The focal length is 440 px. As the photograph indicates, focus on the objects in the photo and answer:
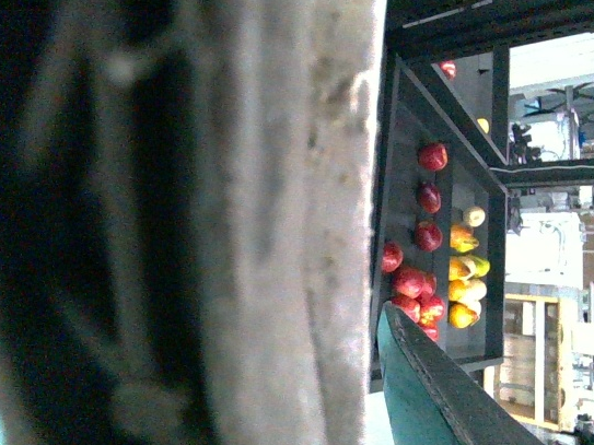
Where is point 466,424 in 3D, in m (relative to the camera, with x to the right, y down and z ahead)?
(0.025, 0.030, 0.065)

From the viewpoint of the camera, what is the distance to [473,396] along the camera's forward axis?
70 millimetres

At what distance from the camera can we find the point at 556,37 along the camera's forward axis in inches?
30.19

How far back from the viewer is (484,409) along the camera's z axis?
0.067m

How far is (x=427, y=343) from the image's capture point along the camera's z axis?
3.30 inches

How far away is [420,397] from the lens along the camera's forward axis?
0.075m

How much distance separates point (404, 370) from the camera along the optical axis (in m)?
0.081

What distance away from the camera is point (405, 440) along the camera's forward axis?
0.082 meters

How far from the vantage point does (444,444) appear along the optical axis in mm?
67

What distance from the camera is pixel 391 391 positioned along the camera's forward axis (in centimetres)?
8.8
